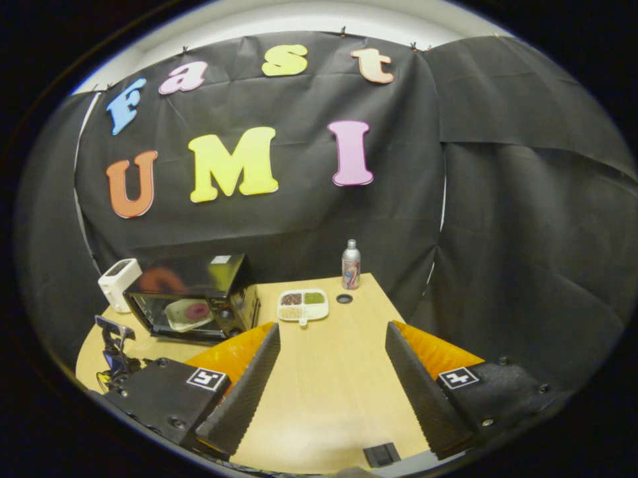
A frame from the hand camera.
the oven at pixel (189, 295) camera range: 15.9 inches
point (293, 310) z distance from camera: 24.1 inches
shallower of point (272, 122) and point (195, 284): Point (195, 284)
